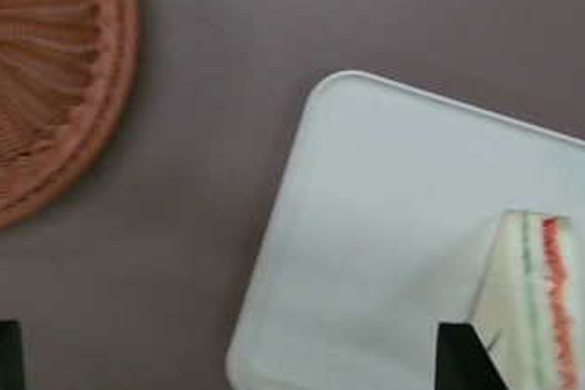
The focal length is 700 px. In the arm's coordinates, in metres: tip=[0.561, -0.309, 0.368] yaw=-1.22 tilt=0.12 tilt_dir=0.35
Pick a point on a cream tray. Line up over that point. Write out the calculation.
Cream tray: at (372, 260)
Where the gripper would land: (269, 154)
Offset right in the picture ≈ 0.078 m
Offset up in the picture ≈ -0.082 m
Picture right, in the arm's axes = (cos(yaw), sin(yaw)) = (cos(-1.22), sin(-1.22)) = (0.344, -0.939)
Picture up, in the arm's axes = (-sin(yaw), cos(yaw)) = (0.939, 0.344)
Move = offset right × picture right + offset up × picture up = 0.078 × (0.344, -0.939) + (-0.082) × (0.939, 0.344) = (-0.050, -0.101) m
Target = tip + move = (0.561, -0.309) + (-0.050, -0.101) = (0.511, -0.410) m
Length of the move = √((-0.050)² + (-0.101)²) = 0.113 m
Already lined up (within 0.02 m)? 0.113 ≥ 0.02, so no
